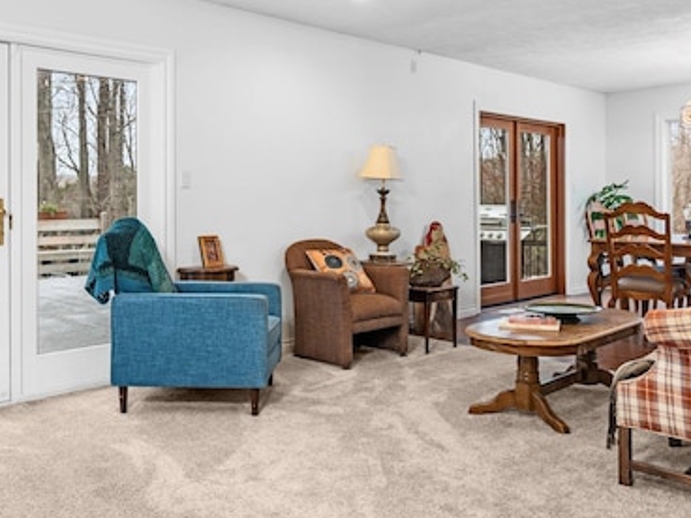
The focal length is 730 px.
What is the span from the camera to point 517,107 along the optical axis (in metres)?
7.23

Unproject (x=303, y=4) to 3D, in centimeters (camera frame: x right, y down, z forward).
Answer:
(-28, -167, 462)

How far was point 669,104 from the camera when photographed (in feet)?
26.0

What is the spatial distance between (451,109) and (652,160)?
2932 mm

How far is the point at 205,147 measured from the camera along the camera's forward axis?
4555 millimetres

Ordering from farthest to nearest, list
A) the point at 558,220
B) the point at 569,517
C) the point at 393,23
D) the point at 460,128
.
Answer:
the point at 558,220
the point at 460,128
the point at 393,23
the point at 569,517

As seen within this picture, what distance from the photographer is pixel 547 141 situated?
7831 millimetres

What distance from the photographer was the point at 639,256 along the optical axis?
5404 mm

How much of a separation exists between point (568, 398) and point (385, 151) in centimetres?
227

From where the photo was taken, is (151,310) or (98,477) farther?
(151,310)

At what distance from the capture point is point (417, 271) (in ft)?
18.0

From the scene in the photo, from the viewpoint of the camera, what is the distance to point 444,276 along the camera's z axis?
18.0 ft

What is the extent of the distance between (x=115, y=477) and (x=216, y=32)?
9.45 feet

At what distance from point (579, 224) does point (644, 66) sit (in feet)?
6.56

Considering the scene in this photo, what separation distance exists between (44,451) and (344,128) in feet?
10.6

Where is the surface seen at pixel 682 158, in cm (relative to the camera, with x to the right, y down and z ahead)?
(365, -111, 796)

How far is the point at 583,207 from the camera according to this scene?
324 inches

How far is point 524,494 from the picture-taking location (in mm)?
2734

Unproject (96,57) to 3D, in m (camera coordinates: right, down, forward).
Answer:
(-1.44, -1.17, 4.05)

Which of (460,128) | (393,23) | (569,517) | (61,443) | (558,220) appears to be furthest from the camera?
(558,220)

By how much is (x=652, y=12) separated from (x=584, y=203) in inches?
140

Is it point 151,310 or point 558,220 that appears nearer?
point 151,310

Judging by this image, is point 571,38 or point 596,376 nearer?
point 596,376
